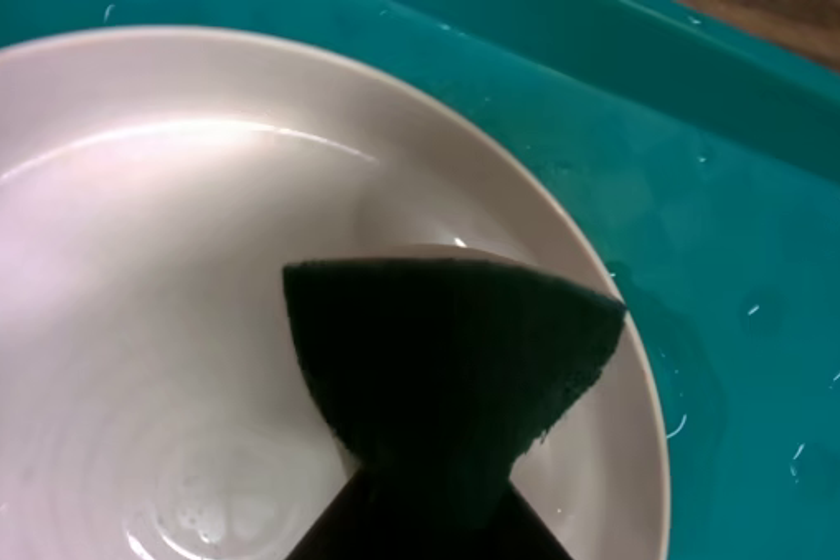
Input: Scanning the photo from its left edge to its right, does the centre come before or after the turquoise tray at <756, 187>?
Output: Before
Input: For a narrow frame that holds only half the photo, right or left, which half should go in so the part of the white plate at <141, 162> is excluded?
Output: Right
